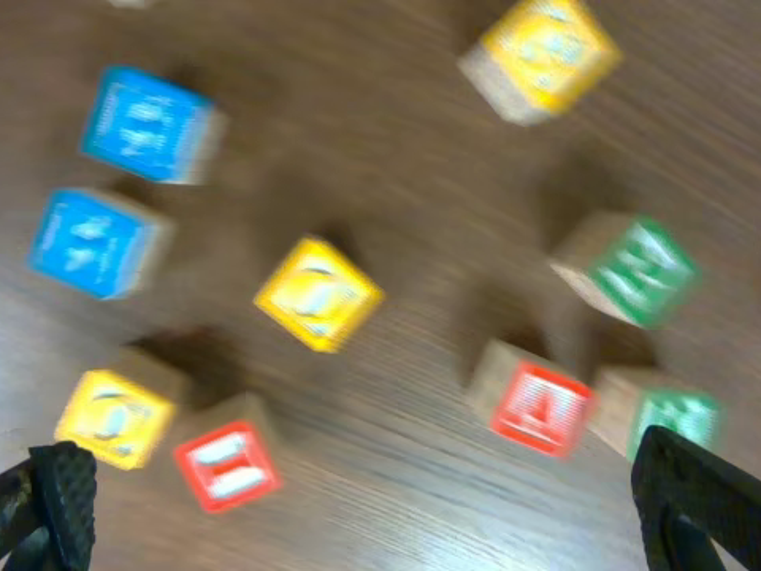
Compared to the blue-edged cube near 102,240, does the block near 317,295 lie to the left or the right in this wrist-camera image? Right
Assess: does a 5 inches forward motion of the gripper take the fingertips past the blue-edged cube near 102,240? (Y/N) Y
